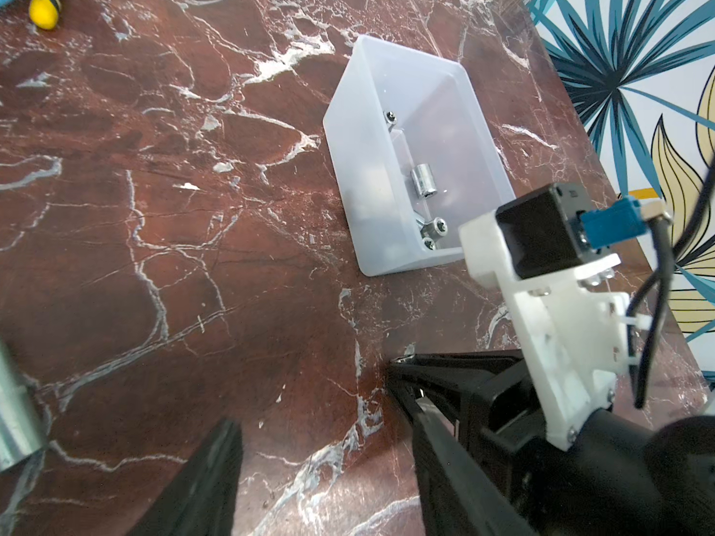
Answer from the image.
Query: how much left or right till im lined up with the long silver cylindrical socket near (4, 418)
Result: 12.4cm to the left
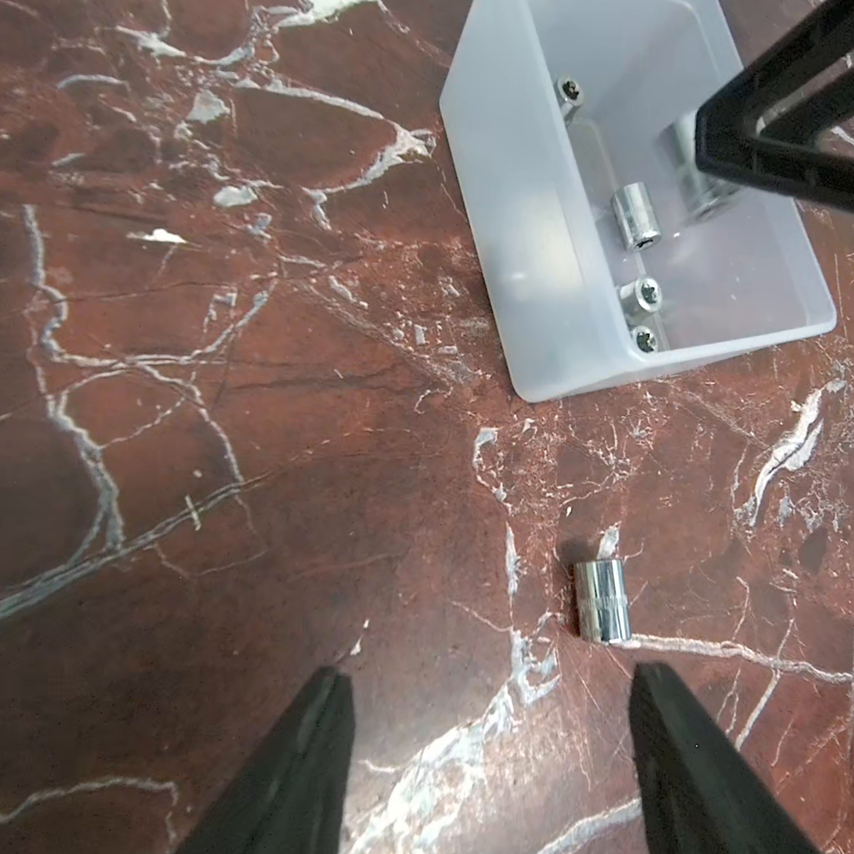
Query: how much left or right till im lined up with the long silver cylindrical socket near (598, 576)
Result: 3.8cm to the right
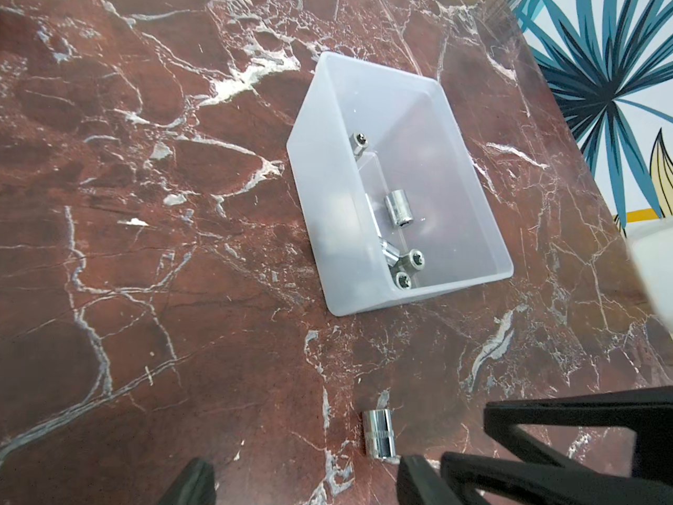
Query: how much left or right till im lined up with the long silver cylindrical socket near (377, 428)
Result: 4.4cm to the right
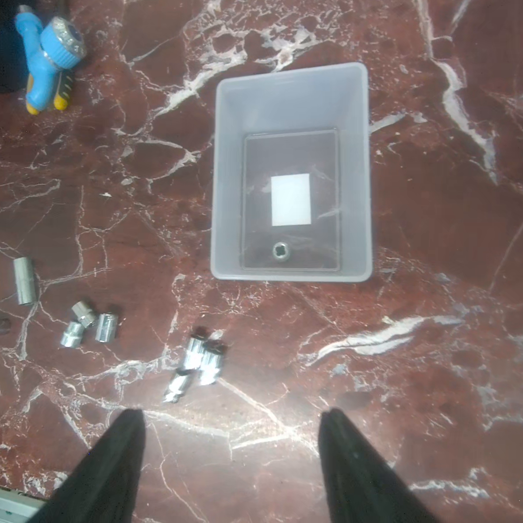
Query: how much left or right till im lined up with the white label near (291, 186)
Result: 5.6cm to the right
